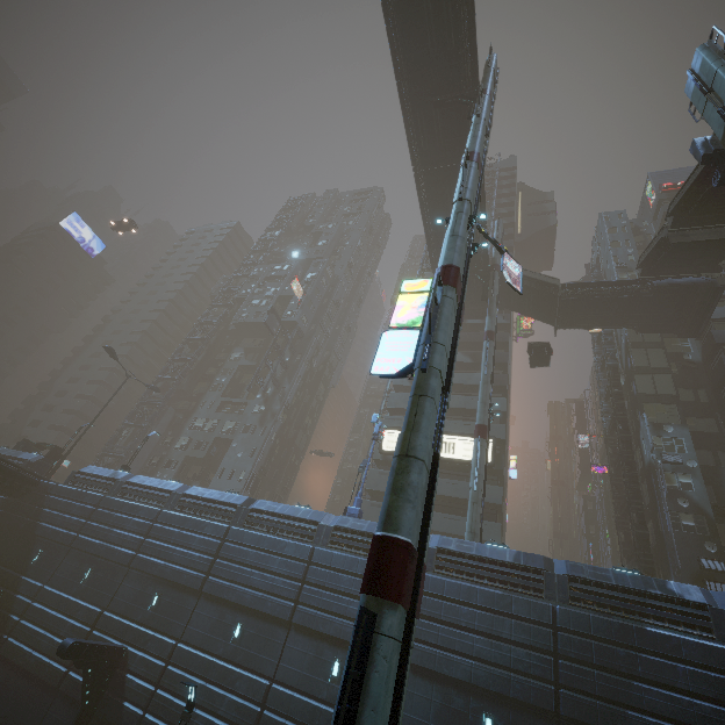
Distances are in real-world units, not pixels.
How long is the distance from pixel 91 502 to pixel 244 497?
12.5 meters

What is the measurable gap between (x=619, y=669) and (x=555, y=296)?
94.6 ft

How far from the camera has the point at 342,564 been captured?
19.8 metres

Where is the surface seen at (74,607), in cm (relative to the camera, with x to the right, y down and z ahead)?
(-1749, 1484, 2264)

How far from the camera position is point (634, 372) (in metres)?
33.7

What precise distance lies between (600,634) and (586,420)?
46444mm

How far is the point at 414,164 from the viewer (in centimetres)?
3259

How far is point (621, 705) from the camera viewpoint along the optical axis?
1391 centimetres

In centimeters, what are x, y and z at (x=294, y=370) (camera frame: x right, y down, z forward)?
(-950, 101, 5181)

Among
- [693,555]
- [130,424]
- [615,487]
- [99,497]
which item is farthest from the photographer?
[130,424]

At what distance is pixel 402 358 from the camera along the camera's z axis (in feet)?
38.3

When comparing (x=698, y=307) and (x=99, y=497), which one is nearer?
(x=99, y=497)

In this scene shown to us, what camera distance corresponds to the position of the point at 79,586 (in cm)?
2372

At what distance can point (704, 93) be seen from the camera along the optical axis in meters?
17.6

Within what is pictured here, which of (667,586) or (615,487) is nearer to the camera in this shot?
(667,586)

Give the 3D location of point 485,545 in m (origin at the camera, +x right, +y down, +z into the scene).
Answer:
(6.34, 9.47, 19.31)

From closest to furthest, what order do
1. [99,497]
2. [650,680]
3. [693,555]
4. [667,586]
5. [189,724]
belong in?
[650,680] < [667,586] < [189,724] < [693,555] < [99,497]

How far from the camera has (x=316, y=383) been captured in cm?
5723

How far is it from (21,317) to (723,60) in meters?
108

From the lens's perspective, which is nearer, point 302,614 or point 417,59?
point 302,614

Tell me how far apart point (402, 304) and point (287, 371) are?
133ft

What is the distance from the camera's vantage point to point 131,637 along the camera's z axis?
20.5 metres

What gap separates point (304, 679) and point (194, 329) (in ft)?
180
